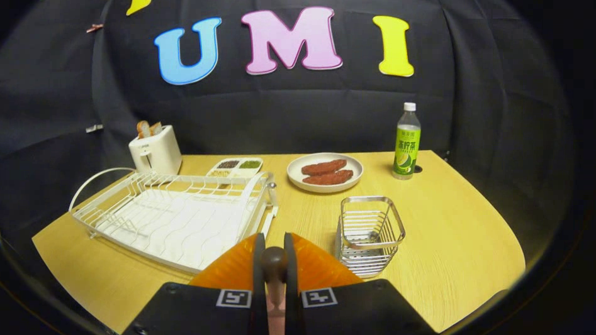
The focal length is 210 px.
Q: need distance the white toaster at column 156, row 149 to point column 182, row 276
(A) 21.8 cm
(B) 41.5 cm
A: B
Q: What distance separates the small divided dish at column 237, row 166 from the camera?
(A) 59.9 cm
(B) 38.9 cm
(C) 25.2 cm
A: A
Q: I want to know how far the white toaster at column 156, row 149 is from the camera.
(A) 132.3 cm
(B) 48.3 cm
(C) 79.9 cm
A: B
Q: Say the depth of the green bottle at column 406, row 143.
(A) 44.4 cm
(B) 29.5 cm
(C) 66.8 cm
(D) 19.6 cm
A: A
